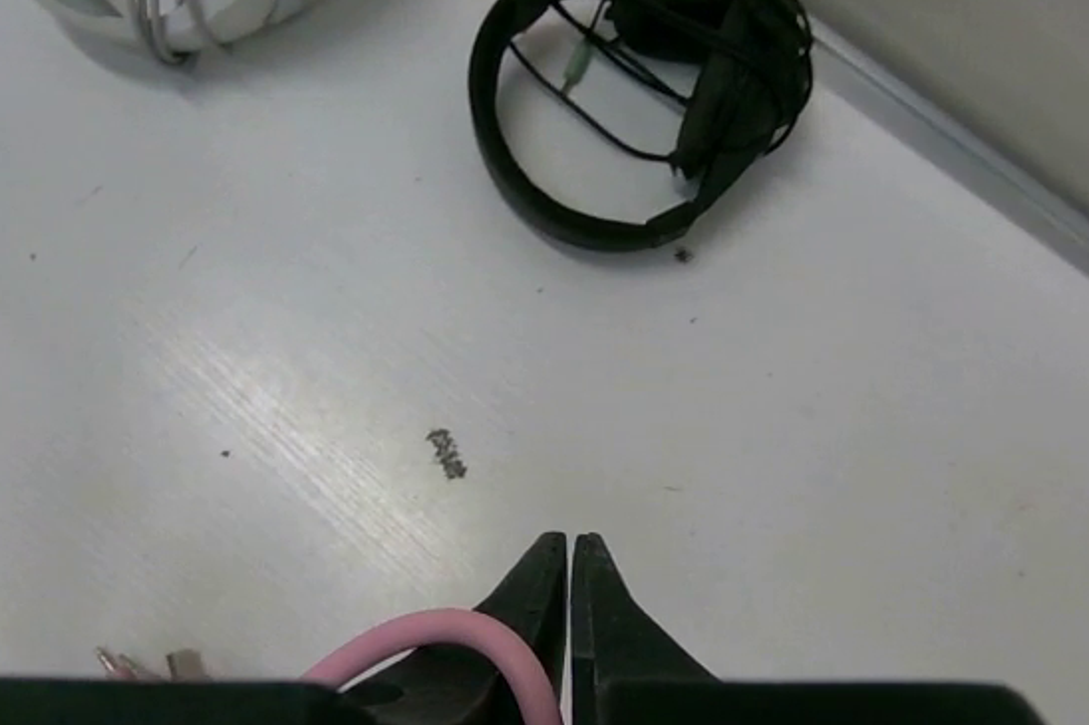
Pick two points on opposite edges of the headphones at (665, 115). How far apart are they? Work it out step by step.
Actual size ≈ 16.9 cm
Endpoints: (471, 115), (797, 115)
Size in the image = 797 − 471 = 326 px
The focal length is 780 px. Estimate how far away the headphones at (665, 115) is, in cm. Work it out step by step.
Depth = focal length × actual size ÷ size in the image = 780 × 16.9 ÷ 326 = 40.4 cm
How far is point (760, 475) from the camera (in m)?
0.408
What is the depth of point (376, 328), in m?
0.409
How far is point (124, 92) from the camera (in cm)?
42.7
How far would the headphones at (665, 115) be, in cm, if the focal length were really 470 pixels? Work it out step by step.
Depth = focal length × actual size ÷ size in the image = 470 × 16.9 ÷ 326 = 24.4 cm
